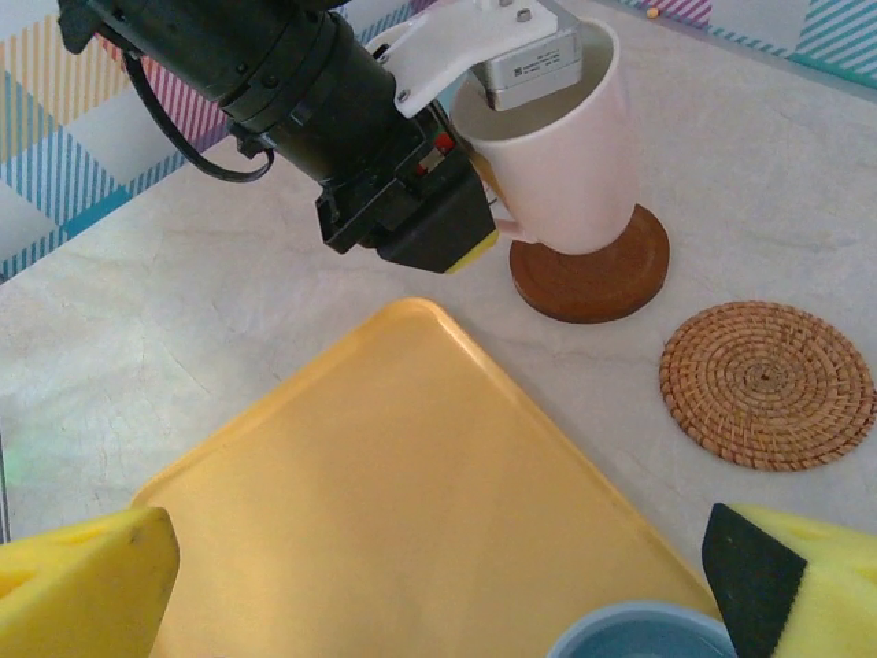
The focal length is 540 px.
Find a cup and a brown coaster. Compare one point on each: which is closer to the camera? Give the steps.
Cup: at (555, 144), depth ≈ 22.5 cm
Brown coaster: at (592, 267), depth ≈ 37.3 cm
Compare the depths: 22.5 < 37.3
Closer: cup
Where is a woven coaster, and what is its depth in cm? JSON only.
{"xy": [768, 385], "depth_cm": 30.2}
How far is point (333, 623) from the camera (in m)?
0.301
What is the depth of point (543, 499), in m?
0.305
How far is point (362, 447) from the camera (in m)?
0.355
